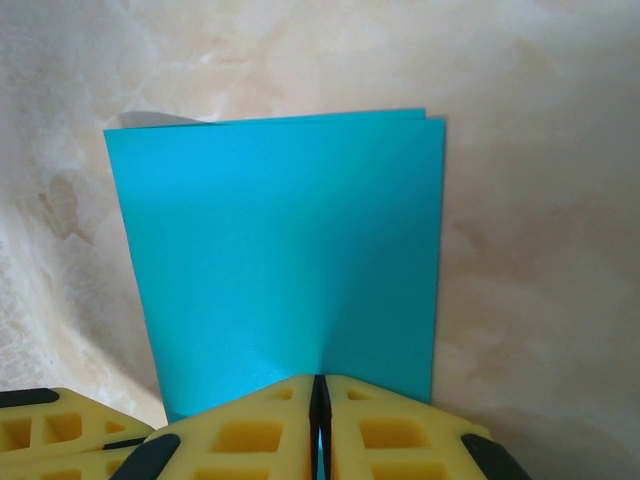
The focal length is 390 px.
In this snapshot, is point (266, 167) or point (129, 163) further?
point (129, 163)

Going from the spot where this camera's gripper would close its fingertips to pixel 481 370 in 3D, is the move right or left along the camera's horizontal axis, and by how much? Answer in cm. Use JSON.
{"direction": "right", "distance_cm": 2.8}

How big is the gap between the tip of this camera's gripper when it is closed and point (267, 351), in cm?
1.8

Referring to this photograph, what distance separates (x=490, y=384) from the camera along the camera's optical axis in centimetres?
6.8

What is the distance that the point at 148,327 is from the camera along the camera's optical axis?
0.13 meters

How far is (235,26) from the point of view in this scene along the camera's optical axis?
0.08 meters

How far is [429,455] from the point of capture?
0.06 meters

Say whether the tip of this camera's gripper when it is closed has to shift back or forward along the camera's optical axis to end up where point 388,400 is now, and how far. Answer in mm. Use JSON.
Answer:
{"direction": "back", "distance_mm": 18}

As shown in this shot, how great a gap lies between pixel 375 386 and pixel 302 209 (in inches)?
1.56

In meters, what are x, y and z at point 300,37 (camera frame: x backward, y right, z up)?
(-0.071, -0.004, 0.038)

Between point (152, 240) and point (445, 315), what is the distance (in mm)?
86

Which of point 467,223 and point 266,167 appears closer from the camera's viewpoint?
point 467,223

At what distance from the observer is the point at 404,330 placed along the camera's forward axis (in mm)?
75

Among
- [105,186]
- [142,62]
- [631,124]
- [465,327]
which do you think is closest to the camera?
[631,124]

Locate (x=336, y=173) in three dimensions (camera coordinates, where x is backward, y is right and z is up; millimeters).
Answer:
(-73, 3, 13)

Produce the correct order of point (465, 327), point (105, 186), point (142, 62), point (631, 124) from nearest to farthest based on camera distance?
point (631, 124) → point (465, 327) → point (142, 62) → point (105, 186)

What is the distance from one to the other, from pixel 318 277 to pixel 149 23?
0.245 feet

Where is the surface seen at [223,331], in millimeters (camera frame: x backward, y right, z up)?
(-109, -27, -24)

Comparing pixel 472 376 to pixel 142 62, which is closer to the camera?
pixel 472 376

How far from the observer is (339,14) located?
0.216 ft

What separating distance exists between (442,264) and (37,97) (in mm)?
159

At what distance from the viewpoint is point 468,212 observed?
0.204 ft

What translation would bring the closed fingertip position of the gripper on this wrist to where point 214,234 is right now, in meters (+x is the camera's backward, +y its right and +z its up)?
(-0.005, -0.027, 0.038)

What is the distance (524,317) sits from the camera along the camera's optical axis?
0.201ft

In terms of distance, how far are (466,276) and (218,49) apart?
0.226 ft

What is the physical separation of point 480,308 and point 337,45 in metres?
0.05

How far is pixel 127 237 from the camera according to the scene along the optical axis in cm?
12.3
